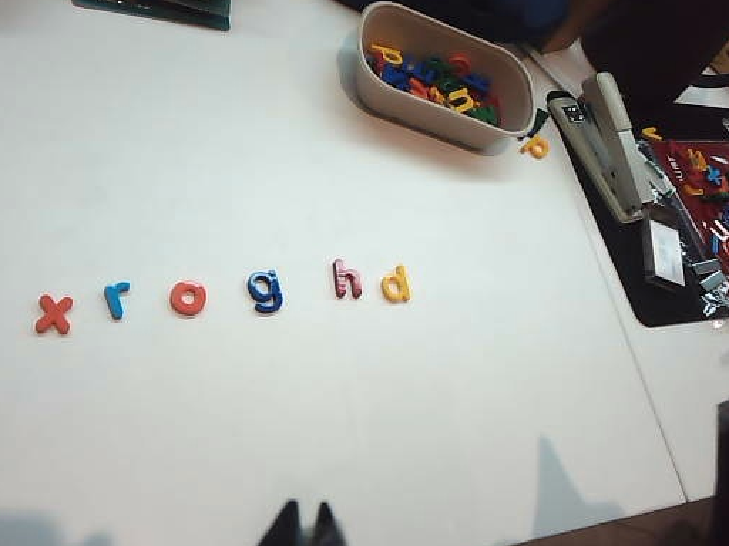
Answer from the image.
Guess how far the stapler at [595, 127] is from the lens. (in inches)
It's about 27.9 inches away.
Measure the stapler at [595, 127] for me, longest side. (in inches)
It's about 5.9 inches long.
